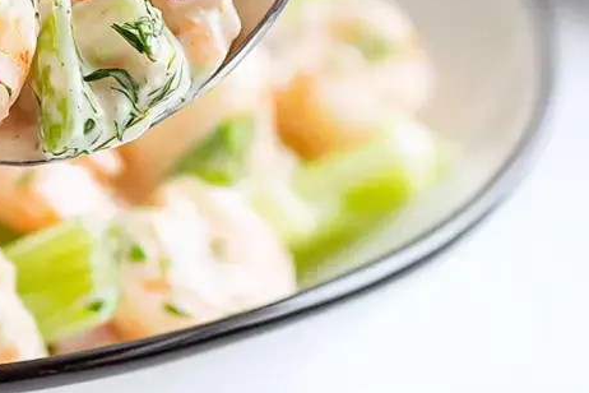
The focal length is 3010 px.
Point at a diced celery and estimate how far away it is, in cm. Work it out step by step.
Position in the image: (64, 87)
Edge pixels: (51, 0), (73, 155)
Size in pixels = √((73 - 51)² + (155 - 0)²) = 157 px
True size ≈ 1.9 cm
Distance from the camera = focal length · true size / size in pixels = 3010 · 1.9 / 157 = 36.4 cm
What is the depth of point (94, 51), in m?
0.38
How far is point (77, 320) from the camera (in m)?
0.40
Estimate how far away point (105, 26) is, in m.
0.38
